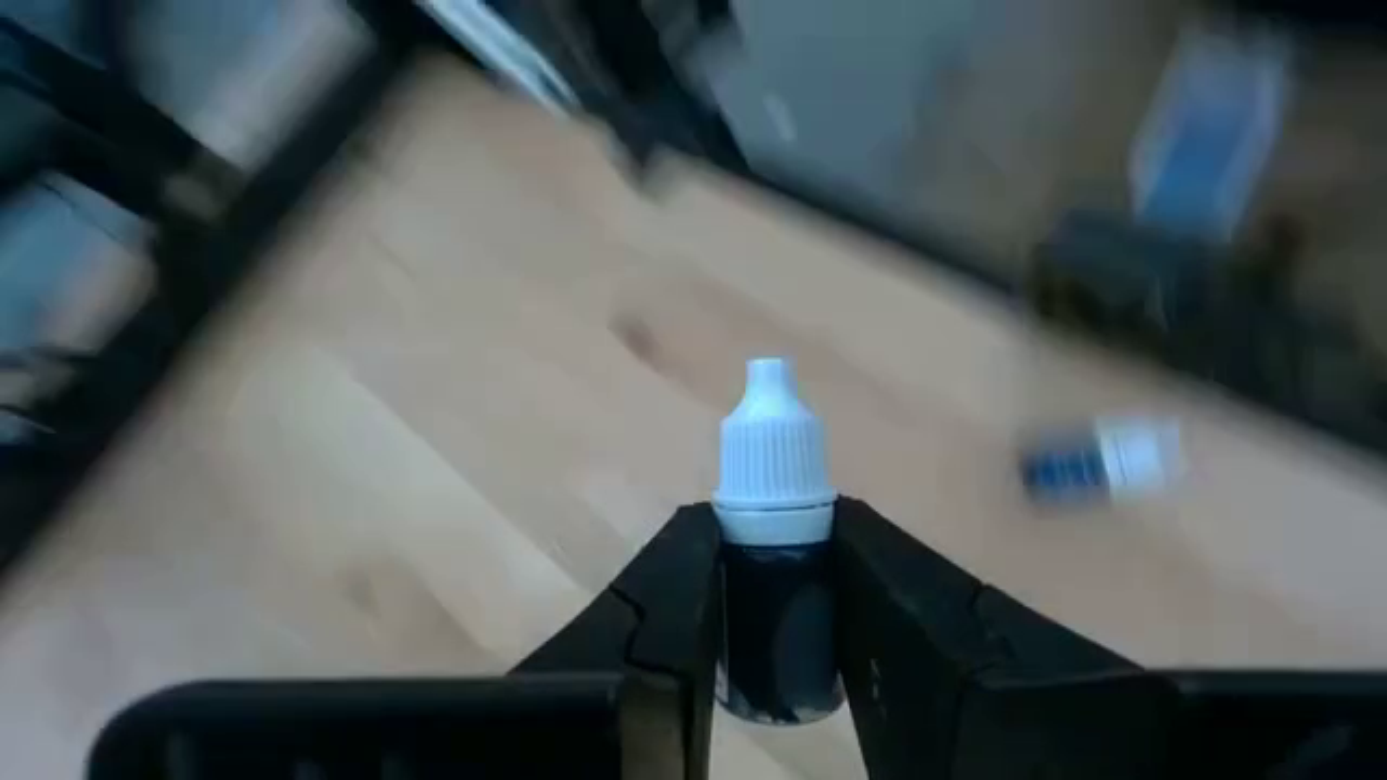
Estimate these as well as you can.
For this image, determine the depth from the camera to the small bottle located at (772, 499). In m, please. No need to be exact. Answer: 0.09 meters
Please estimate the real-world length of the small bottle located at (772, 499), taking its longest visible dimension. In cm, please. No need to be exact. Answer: 5 centimeters
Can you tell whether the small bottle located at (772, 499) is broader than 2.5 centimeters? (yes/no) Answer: no
